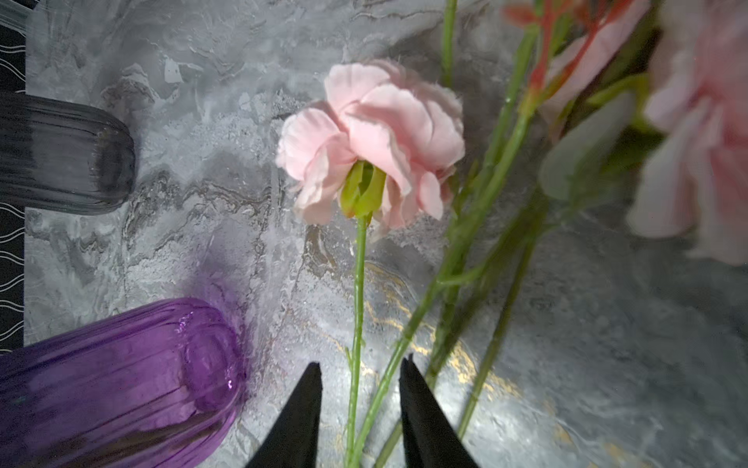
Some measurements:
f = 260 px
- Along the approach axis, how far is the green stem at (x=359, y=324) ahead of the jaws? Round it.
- 0.05 m.
